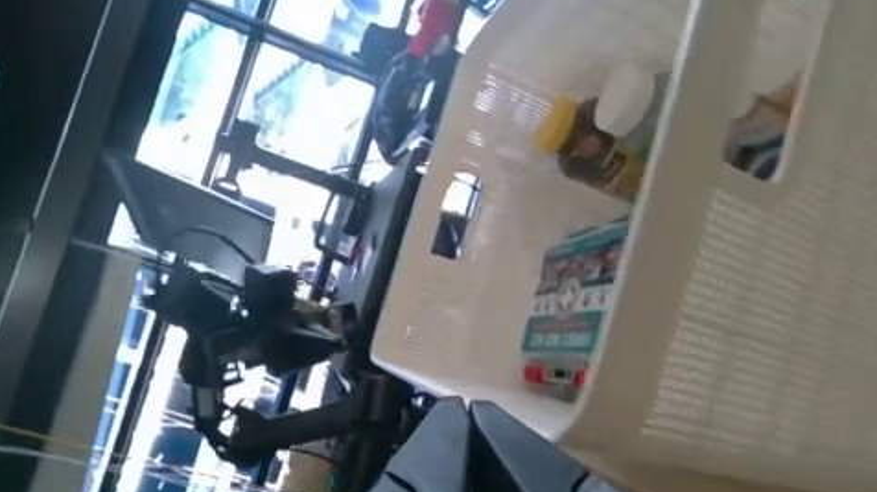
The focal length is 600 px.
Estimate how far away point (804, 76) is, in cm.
20.6
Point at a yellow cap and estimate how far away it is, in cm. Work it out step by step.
Pixel: (551, 133)
Opposite edges: (542, 150), (572, 100)
Size in the image = sqrt((572 - 542)^2 + (150 - 100)^2) = 58 px
Real size ≈ 4.6 cm
Distance from the camera = focal length * real size / size in the image = 600 * 4.6 / 58 = 47.6 cm
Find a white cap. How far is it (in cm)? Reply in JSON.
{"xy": [631, 89], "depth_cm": 43.6}
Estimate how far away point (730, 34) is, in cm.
19.0
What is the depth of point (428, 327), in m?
0.538
